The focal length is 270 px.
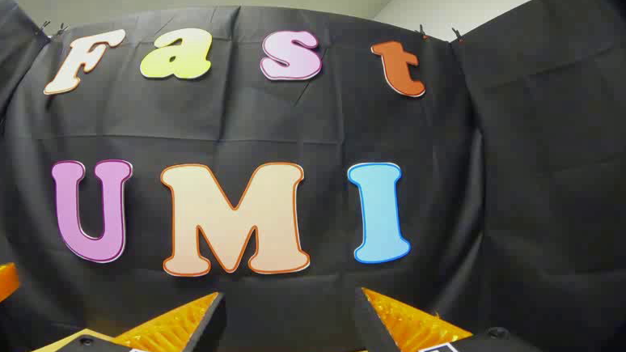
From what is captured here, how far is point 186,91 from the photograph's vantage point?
0.64 m

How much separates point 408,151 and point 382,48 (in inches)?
19.84

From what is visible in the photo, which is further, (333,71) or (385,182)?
(333,71)

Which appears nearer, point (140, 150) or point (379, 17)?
point (140, 150)

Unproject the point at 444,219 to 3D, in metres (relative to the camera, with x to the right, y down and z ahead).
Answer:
(0.417, 0.153, 0.729)

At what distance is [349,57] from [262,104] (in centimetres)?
39.2

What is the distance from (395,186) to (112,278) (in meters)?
0.85

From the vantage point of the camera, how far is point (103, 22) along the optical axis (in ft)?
1.77

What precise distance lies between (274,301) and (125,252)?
1.331 ft

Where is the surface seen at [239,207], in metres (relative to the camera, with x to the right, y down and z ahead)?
(-0.174, 0.086, 0.595)

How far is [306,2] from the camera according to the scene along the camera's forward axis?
6.654ft

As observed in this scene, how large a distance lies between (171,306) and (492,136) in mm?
1234

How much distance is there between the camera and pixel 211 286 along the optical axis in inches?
21.29

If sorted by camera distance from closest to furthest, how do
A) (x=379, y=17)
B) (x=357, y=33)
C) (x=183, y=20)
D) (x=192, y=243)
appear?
(x=192, y=243) → (x=183, y=20) → (x=357, y=33) → (x=379, y=17)

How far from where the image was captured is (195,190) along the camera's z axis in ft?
1.88

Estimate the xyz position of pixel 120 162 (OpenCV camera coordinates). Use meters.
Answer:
(-0.461, -0.040, 0.497)

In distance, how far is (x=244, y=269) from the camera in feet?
1.86

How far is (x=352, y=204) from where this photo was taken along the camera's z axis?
67.2 centimetres

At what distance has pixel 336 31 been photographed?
0.86 m

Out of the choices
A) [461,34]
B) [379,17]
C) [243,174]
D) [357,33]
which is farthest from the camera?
[379,17]

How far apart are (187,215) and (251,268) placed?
209 mm

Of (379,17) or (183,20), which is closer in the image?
(183,20)

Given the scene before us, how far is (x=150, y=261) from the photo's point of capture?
51.1 cm
